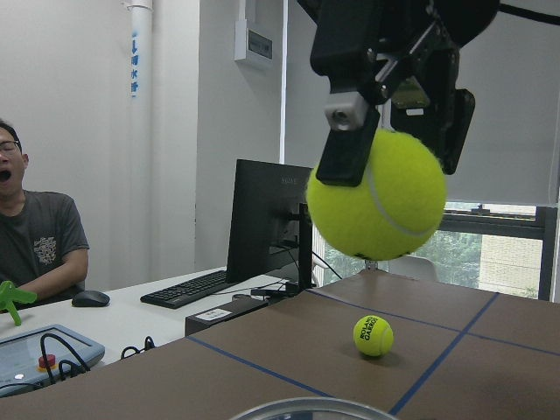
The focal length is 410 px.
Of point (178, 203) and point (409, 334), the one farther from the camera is point (178, 203).
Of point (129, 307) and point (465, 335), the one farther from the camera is point (129, 307).
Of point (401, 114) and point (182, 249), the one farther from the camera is point (182, 249).
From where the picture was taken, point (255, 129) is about 2.79 meters away.
